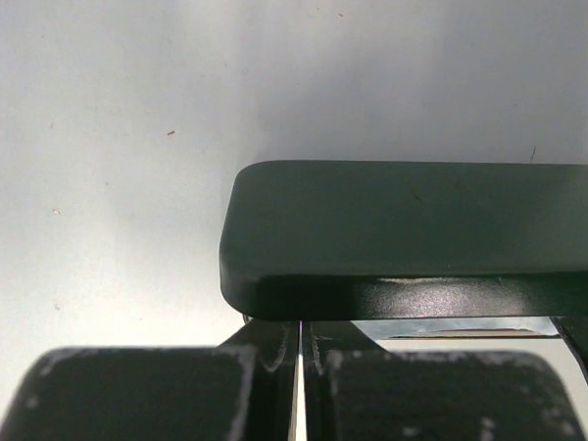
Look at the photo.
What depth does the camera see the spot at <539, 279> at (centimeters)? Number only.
9.0
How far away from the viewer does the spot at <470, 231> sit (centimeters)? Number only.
10.3
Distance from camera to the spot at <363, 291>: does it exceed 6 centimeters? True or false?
true
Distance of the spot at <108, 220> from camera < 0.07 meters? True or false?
false
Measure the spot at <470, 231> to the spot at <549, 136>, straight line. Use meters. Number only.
0.092
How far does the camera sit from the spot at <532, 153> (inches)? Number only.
6.4
